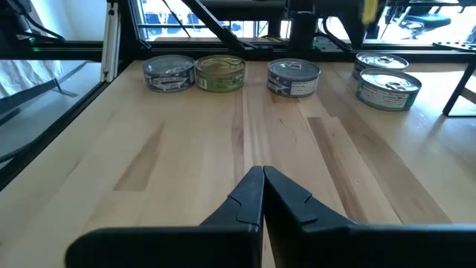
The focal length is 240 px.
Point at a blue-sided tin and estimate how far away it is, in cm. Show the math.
Position in the image: (169, 71)
Edges: (144, 74), (193, 72)
Size in pixels = √((193 − 144)² + (74 − 72)²) = 49 px
True size ≈ 7.6 cm
Depth = focal length × true size / size in pixels = 240 × 7.6 / 49 = 37.2 cm
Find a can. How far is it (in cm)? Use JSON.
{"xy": [389, 88], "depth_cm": 34.0}
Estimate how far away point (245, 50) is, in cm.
50.2
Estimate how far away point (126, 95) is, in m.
0.378
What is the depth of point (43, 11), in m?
2.605
